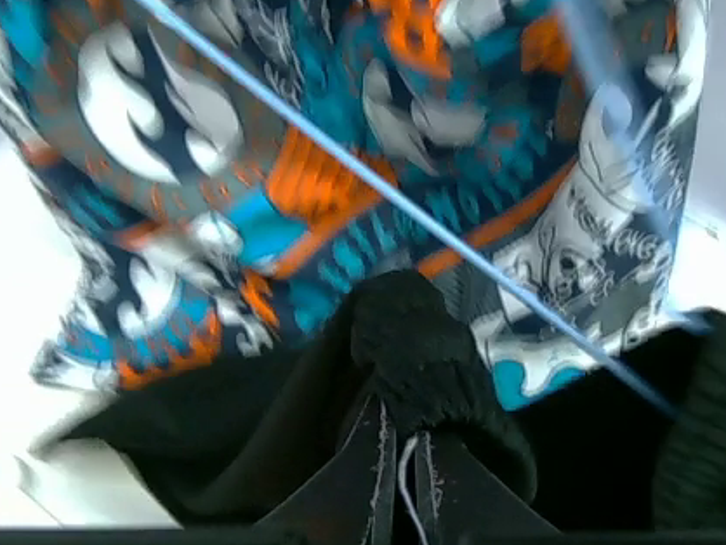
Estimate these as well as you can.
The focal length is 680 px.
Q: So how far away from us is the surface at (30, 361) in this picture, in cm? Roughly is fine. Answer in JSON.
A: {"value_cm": 56}
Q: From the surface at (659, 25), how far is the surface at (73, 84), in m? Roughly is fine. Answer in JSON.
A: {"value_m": 0.34}
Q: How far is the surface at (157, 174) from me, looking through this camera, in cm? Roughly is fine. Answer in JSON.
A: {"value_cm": 48}
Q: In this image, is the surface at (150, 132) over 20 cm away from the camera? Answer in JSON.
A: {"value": true}
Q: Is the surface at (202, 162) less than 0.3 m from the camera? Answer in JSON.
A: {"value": false}
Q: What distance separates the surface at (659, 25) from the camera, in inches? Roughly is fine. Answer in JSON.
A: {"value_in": 14}
